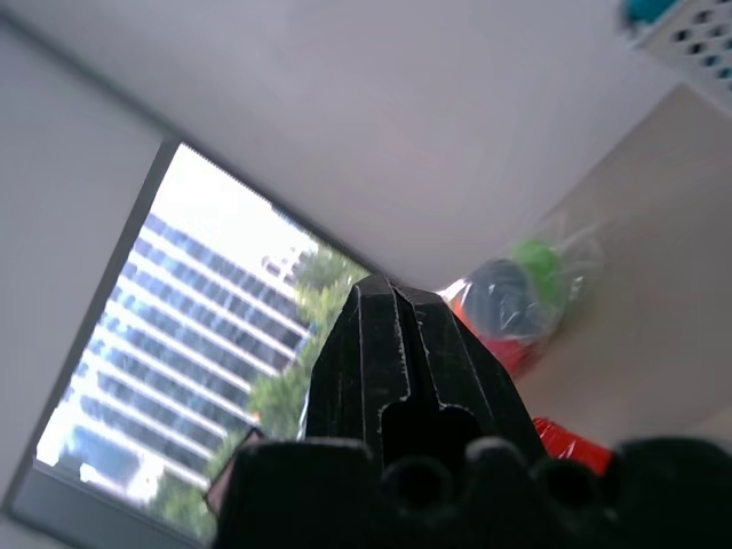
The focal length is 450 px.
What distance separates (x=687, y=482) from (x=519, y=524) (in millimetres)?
20

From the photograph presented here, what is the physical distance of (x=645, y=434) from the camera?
0.285 meters

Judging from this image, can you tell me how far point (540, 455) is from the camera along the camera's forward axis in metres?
0.068

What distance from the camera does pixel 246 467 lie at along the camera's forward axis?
5.3 centimetres

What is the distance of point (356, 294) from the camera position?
8.2cm

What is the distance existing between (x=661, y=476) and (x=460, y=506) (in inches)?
0.93

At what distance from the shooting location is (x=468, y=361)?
0.223 ft

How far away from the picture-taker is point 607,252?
44.4 centimetres

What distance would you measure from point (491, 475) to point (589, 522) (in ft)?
0.037

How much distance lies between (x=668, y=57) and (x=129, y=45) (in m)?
0.937

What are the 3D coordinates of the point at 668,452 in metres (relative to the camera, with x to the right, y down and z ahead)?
(0.037, 0.022, 0.055)

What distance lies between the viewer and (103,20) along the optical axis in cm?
86.3

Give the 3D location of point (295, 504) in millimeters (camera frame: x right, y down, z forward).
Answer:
(-7, 26, 49)

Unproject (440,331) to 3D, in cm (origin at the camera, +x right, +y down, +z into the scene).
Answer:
(1.3, 0.9, 7.2)

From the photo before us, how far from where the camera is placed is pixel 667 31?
30.1 cm

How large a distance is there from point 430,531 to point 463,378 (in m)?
0.022

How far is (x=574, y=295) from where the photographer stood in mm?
431
